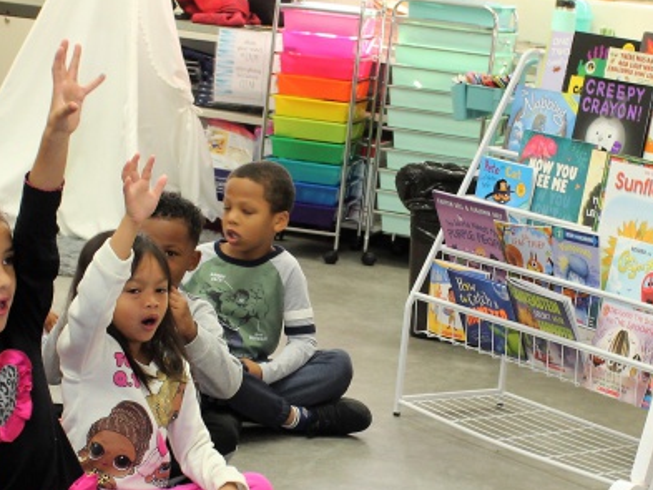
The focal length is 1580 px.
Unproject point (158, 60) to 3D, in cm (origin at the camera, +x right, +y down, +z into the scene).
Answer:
(-70, -76, 665)

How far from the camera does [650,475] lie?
12.7ft

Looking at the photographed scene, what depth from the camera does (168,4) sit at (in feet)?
22.0

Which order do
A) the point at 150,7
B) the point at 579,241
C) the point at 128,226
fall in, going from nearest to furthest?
the point at 128,226, the point at 579,241, the point at 150,7

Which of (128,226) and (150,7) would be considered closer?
(128,226)

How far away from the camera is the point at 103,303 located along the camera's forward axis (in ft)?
10.4

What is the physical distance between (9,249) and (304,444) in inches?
65.8

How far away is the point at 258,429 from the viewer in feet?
14.8

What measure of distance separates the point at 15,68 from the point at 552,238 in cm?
295

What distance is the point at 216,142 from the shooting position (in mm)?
7284

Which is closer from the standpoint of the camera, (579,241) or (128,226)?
(128,226)

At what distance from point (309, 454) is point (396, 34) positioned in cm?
317

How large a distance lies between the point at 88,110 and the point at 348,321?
1461mm

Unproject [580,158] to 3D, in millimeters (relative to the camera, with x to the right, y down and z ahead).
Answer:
(739, -250, 4613)

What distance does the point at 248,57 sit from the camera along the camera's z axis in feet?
23.4

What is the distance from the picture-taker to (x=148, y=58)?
21.7 ft

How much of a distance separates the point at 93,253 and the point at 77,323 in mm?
219

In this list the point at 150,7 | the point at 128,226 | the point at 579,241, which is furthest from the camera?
the point at 150,7

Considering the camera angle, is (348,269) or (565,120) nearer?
(565,120)

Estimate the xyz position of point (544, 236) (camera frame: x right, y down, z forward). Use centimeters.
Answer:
(60, -2, 437)

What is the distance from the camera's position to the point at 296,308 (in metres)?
4.59

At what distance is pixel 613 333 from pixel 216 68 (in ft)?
10.9

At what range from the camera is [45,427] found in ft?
9.76
